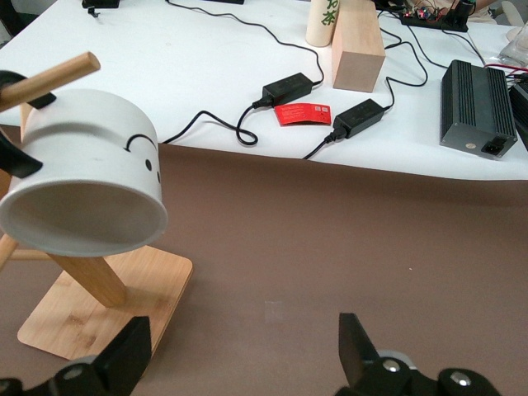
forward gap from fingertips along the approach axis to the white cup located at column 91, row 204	7.6 cm
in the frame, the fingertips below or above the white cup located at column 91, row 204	below
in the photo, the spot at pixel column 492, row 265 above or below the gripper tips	above
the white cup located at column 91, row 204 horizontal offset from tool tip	12.0 cm to the left
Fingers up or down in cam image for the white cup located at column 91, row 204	up
